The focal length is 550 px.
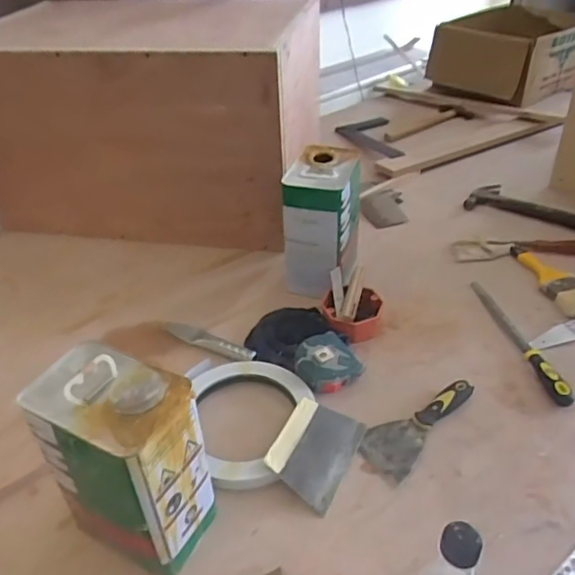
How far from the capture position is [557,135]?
5.012ft

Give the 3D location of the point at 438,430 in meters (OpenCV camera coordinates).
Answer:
(0.209, 0.198, 0.773)

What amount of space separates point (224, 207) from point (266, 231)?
0.101m

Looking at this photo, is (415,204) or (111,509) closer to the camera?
(111,509)

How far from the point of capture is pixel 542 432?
2.548 feet

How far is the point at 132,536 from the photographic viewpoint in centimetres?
58.3

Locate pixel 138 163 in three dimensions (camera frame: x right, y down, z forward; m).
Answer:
(-0.291, -0.243, 1.065)

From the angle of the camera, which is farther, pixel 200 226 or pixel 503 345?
pixel 200 226

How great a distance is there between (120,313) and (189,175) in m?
0.300

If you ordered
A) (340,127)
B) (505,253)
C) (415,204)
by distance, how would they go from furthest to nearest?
(340,127) → (415,204) → (505,253)

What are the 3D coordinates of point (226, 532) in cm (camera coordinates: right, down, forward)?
(-7.5, 30.1, 67.9)

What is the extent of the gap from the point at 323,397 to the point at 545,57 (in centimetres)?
134.5

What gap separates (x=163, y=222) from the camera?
3.824ft

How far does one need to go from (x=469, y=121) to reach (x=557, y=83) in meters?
0.367

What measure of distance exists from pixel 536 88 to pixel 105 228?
1.344m

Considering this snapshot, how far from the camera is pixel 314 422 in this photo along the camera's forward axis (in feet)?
2.501

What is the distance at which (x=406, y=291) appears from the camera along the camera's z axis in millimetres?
1016

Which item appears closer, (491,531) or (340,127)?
(491,531)

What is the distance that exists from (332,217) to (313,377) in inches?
10.48

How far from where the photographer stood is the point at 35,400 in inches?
21.44

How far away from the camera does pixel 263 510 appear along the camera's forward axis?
2.298 feet

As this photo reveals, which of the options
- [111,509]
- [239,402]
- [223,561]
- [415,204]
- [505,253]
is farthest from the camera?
[415,204]

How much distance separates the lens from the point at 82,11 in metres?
1.231
